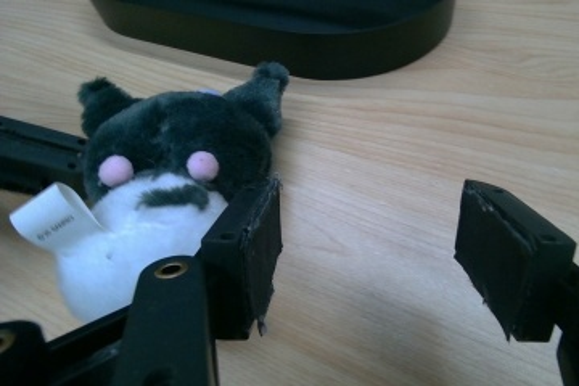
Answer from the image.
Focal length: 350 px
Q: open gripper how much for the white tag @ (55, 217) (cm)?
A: 1.6 centimeters
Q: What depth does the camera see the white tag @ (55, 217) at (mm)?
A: 87 millimeters
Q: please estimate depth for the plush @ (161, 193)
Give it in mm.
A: 103 millimeters
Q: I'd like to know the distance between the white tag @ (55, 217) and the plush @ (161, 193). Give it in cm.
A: 2.5 centimeters
